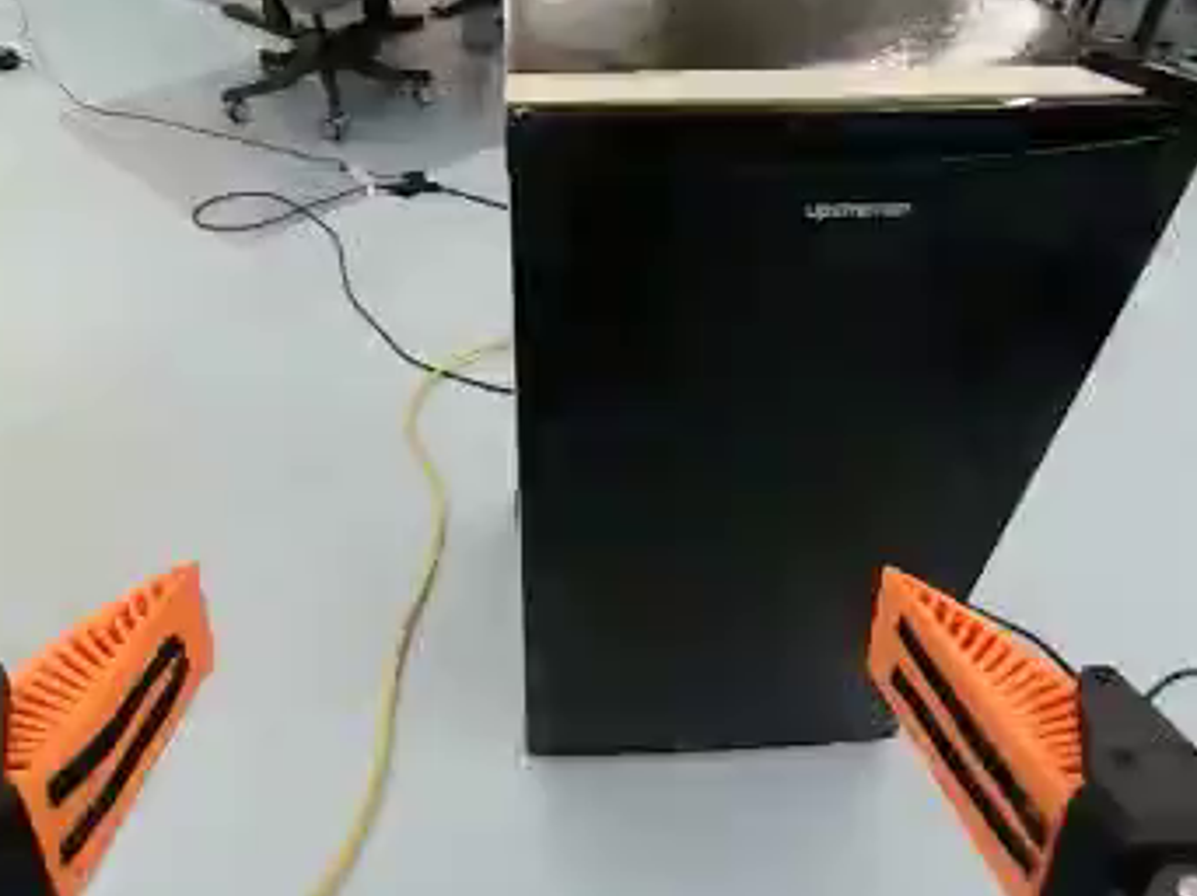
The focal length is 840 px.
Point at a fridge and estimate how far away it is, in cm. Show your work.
Position in the image: (841, 383)
Edges: (514, 358), (1102, 343)
Size in the image = √((1102 - 514)² + (358 - 343)²) = 588 px
Physical size ≈ 45.2 cm
Distance from the camera = focal length · physical size / size in the image = 840 · 45.2 / 588 = 64.6 cm
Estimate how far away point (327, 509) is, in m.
1.333
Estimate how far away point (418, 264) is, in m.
1.914
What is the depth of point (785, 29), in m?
0.656
